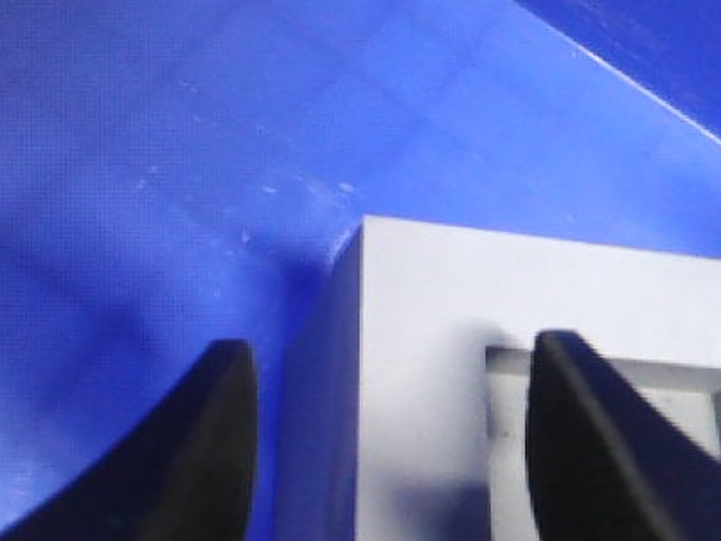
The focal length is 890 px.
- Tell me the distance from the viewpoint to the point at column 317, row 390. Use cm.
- 17.8 cm
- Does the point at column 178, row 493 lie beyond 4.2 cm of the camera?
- Yes
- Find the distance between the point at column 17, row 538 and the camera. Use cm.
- 7.7 cm
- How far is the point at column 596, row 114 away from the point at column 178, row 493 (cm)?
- 21.3 cm
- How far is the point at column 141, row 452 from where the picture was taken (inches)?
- 3.6 in
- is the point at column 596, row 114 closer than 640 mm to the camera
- Yes
